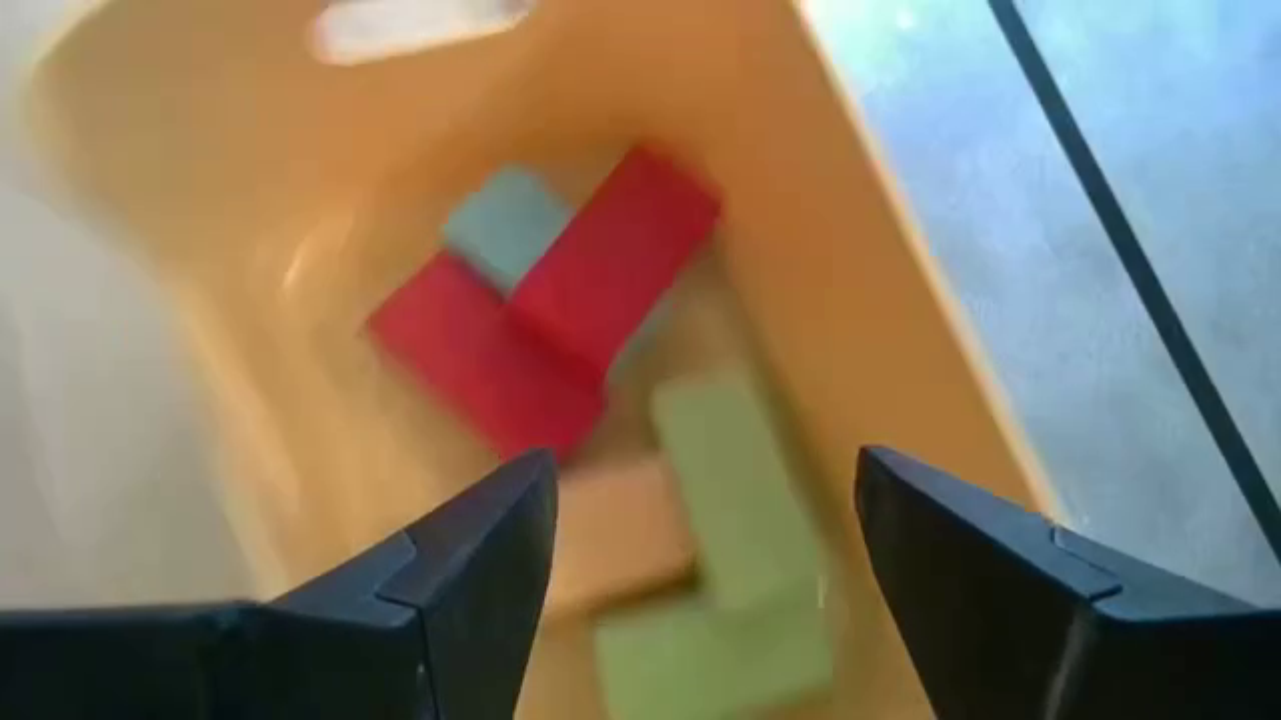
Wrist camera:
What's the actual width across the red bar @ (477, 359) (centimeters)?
2.6 centimeters

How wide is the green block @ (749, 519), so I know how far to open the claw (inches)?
1.1 inches

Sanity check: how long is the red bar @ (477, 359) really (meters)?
0.061 meters

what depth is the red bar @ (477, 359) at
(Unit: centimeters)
16.8 centimeters

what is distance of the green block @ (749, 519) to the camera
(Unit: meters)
0.169 meters

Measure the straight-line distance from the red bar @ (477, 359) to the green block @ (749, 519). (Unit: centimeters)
8.1 centimeters

